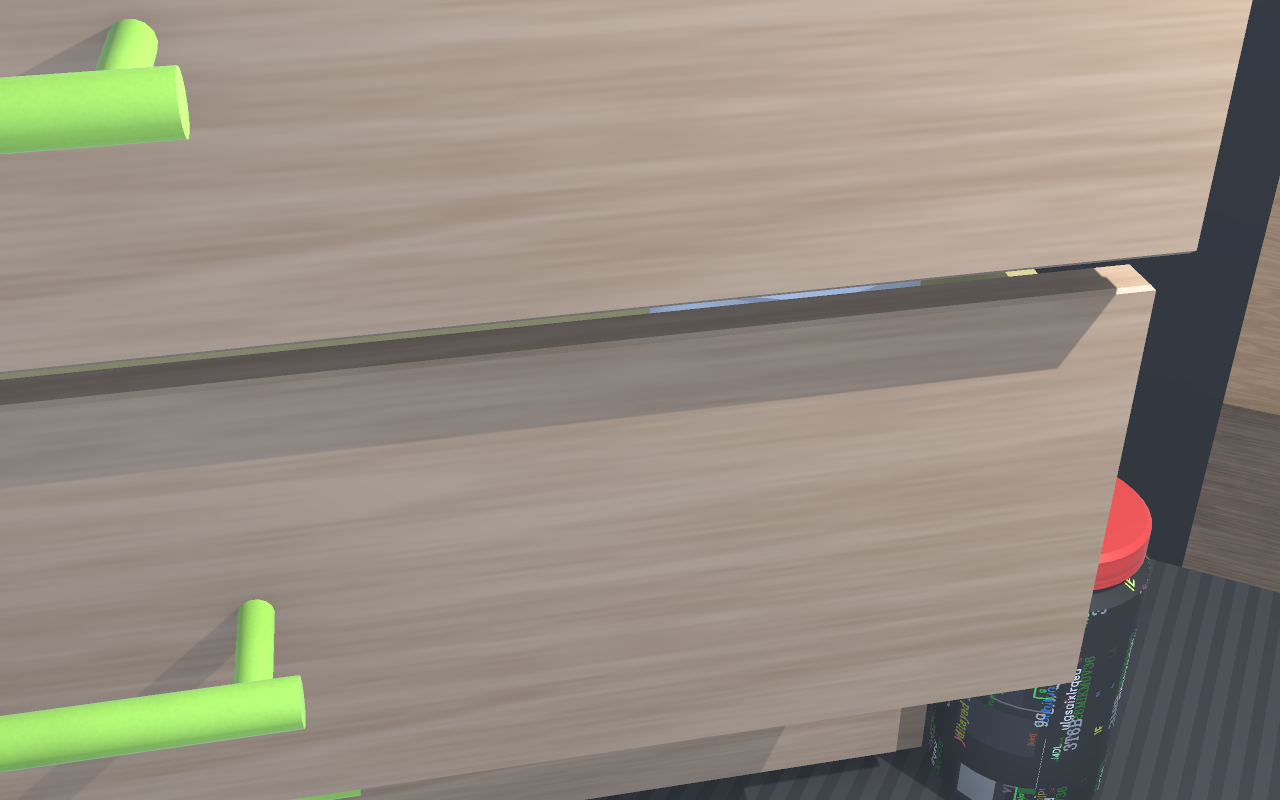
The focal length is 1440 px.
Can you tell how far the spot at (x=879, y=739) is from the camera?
53.7 centimetres
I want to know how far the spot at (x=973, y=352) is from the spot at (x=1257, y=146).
144.1 centimetres
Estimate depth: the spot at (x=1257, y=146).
159.7 centimetres
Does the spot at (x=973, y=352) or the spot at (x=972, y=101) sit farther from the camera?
the spot at (x=973, y=352)
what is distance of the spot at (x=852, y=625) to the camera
35.7 centimetres
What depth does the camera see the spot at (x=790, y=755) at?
53.2 centimetres
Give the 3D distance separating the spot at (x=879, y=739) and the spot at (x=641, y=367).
28.2 centimetres
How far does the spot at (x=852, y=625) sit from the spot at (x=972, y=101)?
14.0 centimetres
